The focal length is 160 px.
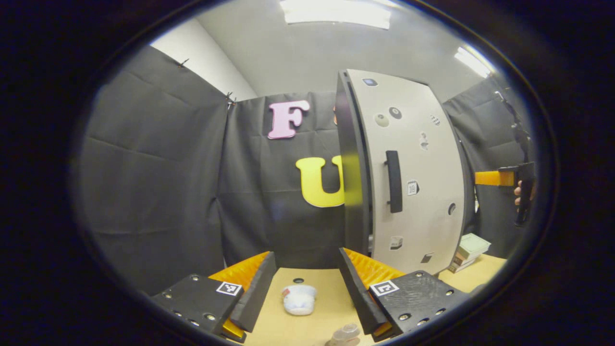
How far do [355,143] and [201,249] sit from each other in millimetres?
974

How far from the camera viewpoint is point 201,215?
2.352 ft

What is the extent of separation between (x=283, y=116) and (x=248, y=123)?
26.5cm

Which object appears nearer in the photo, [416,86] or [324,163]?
[416,86]

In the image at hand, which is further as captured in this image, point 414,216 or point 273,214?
point 273,214

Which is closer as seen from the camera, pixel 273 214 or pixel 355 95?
pixel 355 95

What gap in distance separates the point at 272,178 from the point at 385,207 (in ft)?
2.383

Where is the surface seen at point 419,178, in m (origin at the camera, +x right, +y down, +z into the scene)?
(0.295, 0.009, 0.323)

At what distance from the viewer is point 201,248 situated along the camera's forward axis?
63.7 centimetres

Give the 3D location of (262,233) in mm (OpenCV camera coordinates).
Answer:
(-280, 416, 882)

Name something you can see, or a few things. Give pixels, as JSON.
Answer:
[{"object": "counter", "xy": [308, 327]}]

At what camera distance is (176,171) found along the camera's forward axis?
1.923ft

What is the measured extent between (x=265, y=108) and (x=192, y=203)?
2.927ft

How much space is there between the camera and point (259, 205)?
902 millimetres

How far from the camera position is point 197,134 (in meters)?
0.735

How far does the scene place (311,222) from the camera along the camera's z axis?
86.5 cm

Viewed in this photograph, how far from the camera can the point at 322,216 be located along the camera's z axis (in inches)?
33.97

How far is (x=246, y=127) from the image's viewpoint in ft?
3.274
